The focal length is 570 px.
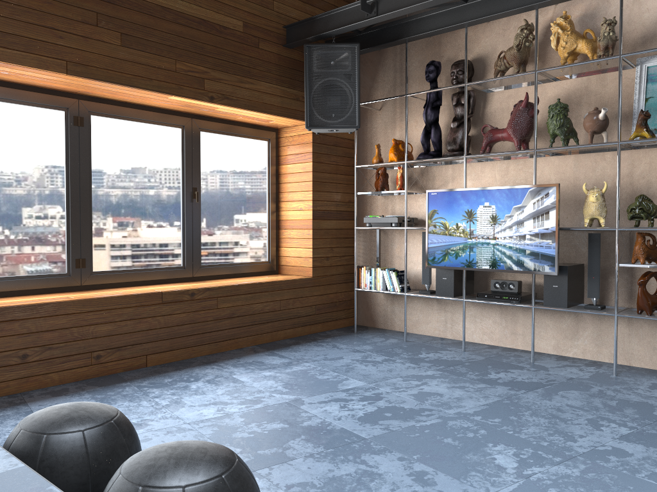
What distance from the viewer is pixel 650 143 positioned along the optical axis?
3830mm

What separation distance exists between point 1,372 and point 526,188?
3.61 metres

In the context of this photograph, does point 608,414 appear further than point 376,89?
No

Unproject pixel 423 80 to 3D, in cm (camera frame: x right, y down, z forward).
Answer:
(87, -150, 519)

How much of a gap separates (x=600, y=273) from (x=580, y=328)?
547 millimetres

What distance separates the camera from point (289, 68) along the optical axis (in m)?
5.01

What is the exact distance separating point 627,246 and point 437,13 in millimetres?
2317

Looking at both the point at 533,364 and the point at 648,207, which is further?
the point at 533,364

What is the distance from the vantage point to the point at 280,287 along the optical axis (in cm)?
499

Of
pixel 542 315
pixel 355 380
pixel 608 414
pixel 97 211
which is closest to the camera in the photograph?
pixel 608 414

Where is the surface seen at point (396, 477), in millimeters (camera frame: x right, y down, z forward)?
(270, 930, 2269)

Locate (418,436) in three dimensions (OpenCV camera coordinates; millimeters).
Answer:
(427, 916, 2713)

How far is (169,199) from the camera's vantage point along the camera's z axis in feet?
15.4

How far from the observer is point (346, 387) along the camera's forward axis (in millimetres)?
3543

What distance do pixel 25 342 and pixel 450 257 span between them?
3.03 meters

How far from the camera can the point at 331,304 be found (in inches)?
216

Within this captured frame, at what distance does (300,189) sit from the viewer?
536 cm

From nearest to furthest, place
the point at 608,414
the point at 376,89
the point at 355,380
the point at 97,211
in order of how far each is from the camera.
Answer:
the point at 608,414 < the point at 355,380 < the point at 97,211 < the point at 376,89

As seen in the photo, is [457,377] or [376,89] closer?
[457,377]

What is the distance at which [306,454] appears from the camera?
8.19 feet

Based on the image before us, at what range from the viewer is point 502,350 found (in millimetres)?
4610

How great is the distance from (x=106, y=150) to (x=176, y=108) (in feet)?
2.22

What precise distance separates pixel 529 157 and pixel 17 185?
148 inches
